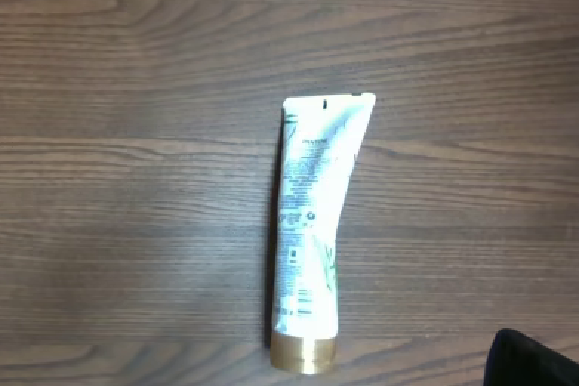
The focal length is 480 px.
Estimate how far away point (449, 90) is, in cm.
42.0
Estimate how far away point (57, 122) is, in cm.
39.1
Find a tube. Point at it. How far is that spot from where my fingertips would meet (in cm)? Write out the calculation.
Where the fingertips would meet: at (219, 356), depth ≈ 9.5 cm
Tube: at (326, 119), depth ≈ 37.3 cm
Ahead = object depth - fingertip depth = 37.3 - 9.5 = 27.8 cm
Right of the fingertips ≈ 8.0 cm
Down from the fingertips ≈ -8.6 cm
Straight-line distance = √(ahead² + right² + down²) = √(27.8² + 8.0² + (-8.6)²) = 30.2 cm
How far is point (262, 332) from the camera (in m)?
0.382
